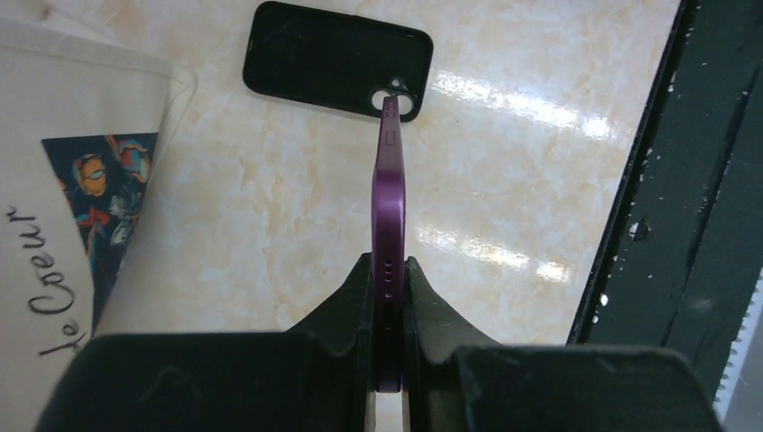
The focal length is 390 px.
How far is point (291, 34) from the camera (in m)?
0.33
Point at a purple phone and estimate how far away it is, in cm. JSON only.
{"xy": [388, 189], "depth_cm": 9.1}
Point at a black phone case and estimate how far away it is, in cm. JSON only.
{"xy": [327, 58], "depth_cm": 32.5}
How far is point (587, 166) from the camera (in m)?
0.33
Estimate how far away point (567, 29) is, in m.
0.32
